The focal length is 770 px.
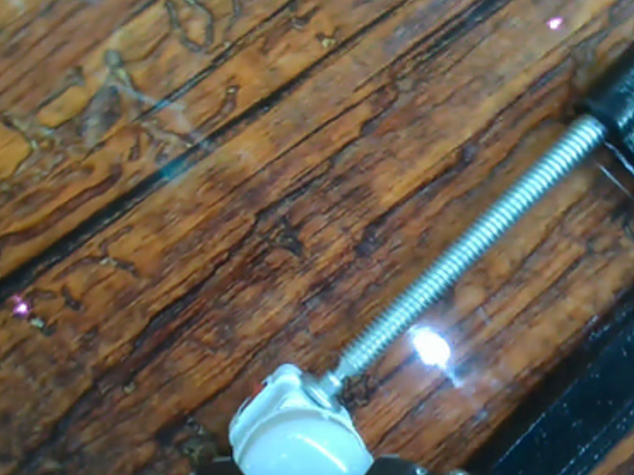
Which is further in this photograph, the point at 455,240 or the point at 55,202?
the point at 455,240

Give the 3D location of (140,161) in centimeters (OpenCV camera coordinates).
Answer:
(-7.8, -3.4, 34.3)

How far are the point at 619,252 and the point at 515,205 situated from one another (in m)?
0.072

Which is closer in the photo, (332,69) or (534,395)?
(332,69)

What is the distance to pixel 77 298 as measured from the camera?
348 mm

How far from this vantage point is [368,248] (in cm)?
36.1

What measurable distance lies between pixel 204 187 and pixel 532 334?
0.173 meters

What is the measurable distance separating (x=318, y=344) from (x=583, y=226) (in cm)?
13.9

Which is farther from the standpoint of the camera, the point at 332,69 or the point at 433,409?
the point at 433,409

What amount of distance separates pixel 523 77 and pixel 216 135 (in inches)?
5.66

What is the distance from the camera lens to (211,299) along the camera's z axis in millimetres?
355

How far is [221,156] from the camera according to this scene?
13.66 inches

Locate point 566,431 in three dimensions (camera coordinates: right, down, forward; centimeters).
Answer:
(11.8, 9.2, 36.4)

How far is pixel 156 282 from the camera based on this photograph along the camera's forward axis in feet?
1.152

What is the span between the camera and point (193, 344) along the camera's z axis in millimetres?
357

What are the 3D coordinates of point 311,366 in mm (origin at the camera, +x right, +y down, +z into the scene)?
(-2, 61, 365)

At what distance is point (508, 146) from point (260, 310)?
139 mm

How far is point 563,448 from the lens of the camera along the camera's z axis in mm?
364

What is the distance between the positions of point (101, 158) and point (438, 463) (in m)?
0.216

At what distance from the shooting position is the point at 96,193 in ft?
1.124

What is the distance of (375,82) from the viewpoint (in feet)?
1.152
